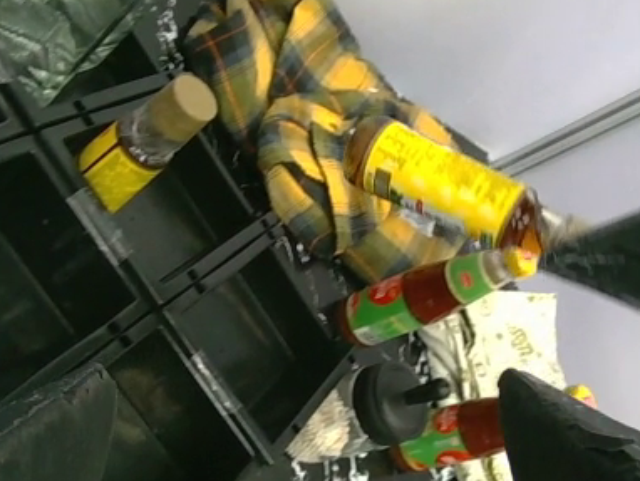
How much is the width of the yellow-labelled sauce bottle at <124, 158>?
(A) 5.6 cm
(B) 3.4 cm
B
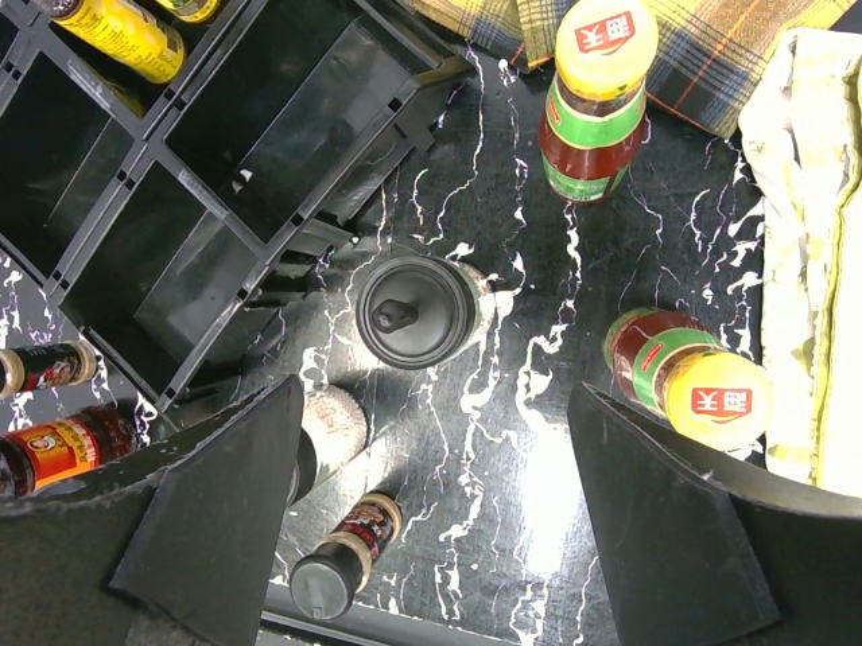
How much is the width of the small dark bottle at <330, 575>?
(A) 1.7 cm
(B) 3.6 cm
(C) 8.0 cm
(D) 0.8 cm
B
